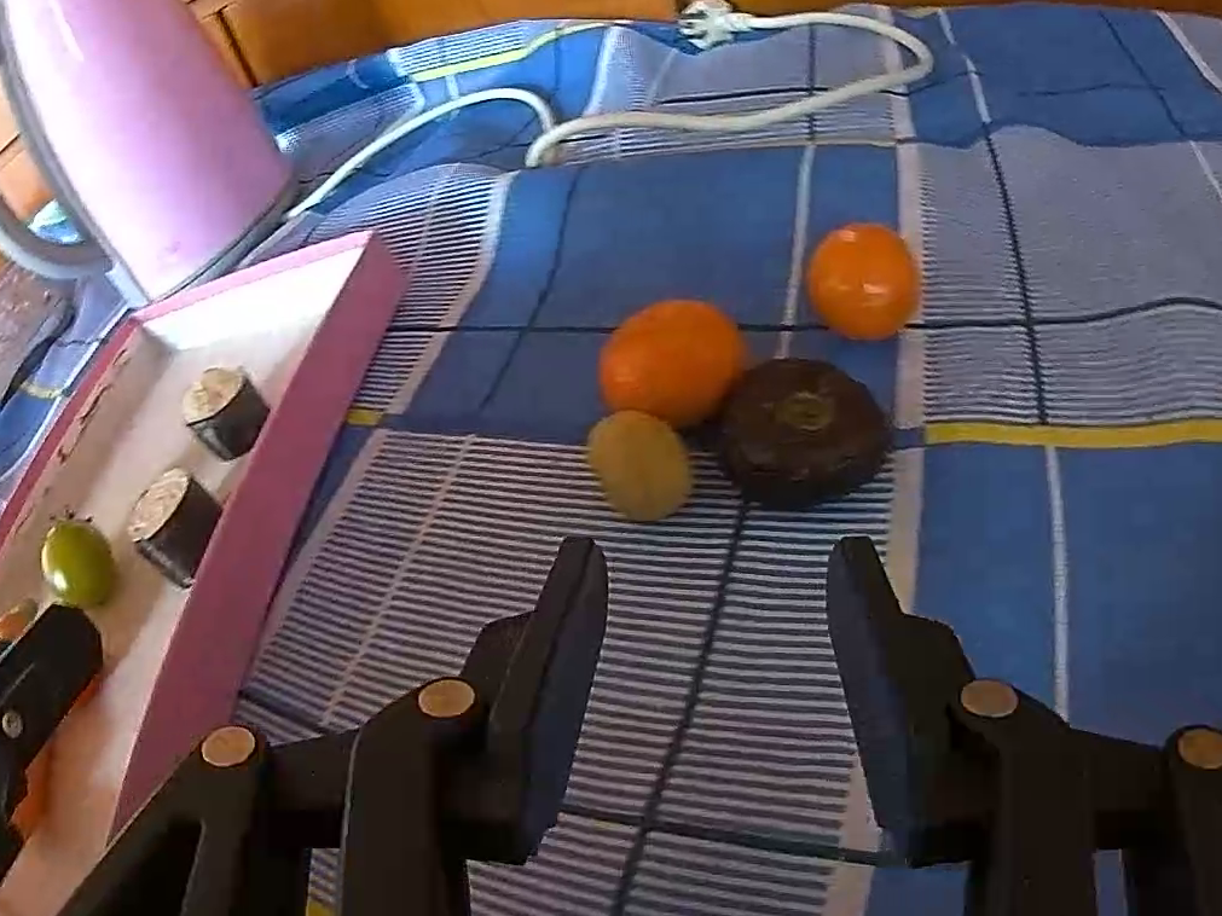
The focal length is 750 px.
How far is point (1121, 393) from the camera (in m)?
0.189
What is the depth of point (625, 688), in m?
0.159
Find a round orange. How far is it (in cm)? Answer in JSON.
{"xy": [673, 357], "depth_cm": 20.0}
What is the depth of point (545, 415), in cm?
23.4
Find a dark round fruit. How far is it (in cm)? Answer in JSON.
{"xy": [801, 433], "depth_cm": 18.2}
